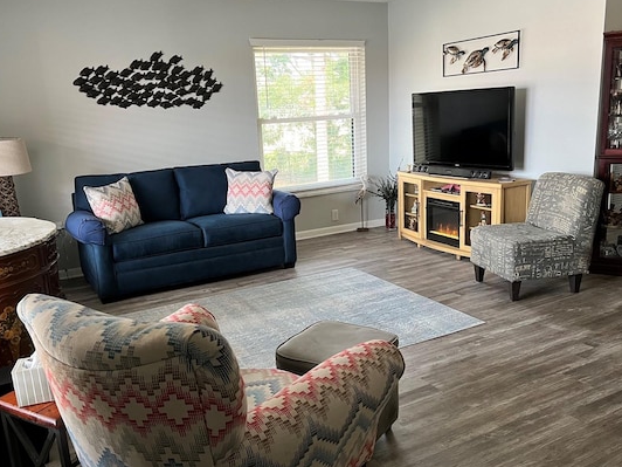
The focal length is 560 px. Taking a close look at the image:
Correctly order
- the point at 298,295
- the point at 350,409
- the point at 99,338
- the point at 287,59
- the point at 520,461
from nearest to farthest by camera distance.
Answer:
the point at 99,338 → the point at 350,409 → the point at 520,461 → the point at 298,295 → the point at 287,59

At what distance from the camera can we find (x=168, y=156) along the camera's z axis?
209 inches

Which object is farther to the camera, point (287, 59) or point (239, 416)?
point (287, 59)

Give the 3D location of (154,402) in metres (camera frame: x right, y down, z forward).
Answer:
(-0.32, 0.34, 1.13)

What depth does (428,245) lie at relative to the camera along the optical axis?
5465 mm

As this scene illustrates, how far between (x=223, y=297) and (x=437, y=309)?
1.61m

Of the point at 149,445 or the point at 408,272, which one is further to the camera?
the point at 408,272

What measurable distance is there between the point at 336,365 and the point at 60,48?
4243mm

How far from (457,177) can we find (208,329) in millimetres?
4335

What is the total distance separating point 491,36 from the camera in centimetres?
506

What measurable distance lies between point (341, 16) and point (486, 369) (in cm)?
428

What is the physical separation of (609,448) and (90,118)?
178 inches

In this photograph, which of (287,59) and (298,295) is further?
(287,59)

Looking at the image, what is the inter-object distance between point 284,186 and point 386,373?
4.38 metres

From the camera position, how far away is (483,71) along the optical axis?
519 centimetres

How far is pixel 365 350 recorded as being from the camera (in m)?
1.74

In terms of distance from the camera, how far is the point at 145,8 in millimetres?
4971

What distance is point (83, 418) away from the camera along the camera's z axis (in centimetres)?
128

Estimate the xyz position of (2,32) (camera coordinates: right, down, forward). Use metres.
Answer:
(-2.49, -1.62, 4.49)

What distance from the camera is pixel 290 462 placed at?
142 cm

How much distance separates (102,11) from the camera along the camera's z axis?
481 cm

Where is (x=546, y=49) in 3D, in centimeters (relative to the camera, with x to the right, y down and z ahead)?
(192, -150, 461)

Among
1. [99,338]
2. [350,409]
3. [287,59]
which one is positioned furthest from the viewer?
[287,59]
